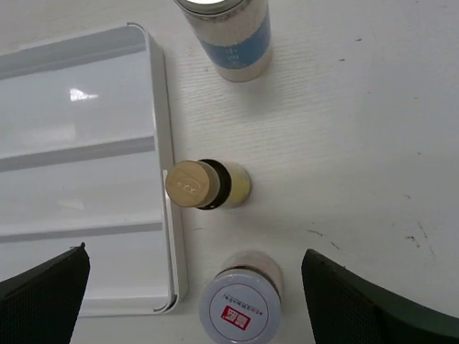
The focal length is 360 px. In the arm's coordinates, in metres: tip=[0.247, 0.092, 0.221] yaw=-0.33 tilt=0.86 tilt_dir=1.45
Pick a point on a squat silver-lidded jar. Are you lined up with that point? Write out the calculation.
Squat silver-lidded jar: pixel (230, 22)
Going straight down, the gripper lands at: (251, 222)
Gap right in the picture ≈ -0.001 m
Gap up in the picture ≈ 0.135 m
Picture right, in the arm's axes = (cos(yaw), sin(yaw)) = (cos(-0.33), sin(-0.33)) = (0.946, -0.324)
Picture up, in the arm's axes = (-sin(yaw), cos(yaw)) = (0.324, 0.946)
Move = gap right * picture right + gap up * picture up = -0.001 * (0.946, -0.324) + 0.135 * (0.324, 0.946) = (0.043, 0.128) m
Target = tip + move = (0.247, 0.092) + (0.043, 0.128) = (0.290, 0.220) m
Length of the move = sqrt(0.043^2 + 0.128^2) = 0.135 m
Lined up (within 0.02 m)? 0.135 >= 0.02, so no
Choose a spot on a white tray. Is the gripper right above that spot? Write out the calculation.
White tray: pixel (50, 149)
Going straight down, the gripper lands at: (251, 222)
Gap right in the picture ≈ -0.216 m
Gap up in the picture ≈ 0.074 m
Picture right, in the arm's axes = (cos(yaw), sin(yaw)) = (cos(-0.33), sin(-0.33)) = (0.946, -0.324)
Picture up, in the arm's axes = (-sin(yaw), cos(yaw)) = (0.324, 0.946)
Move = gap right * picture right + gap up * picture up = -0.216 * (0.946, -0.324) + 0.074 * (0.324, 0.946) = (-0.180, 0.140) m
Target = tip + move = (0.247, 0.092) + (-0.180, 0.140) = (0.067, 0.232) m
Length of the move = sqrt((-0.180)^2 + 0.140^2) = 0.228 m
Lined up (within 0.02 m)? 0.228 >= 0.02, so no
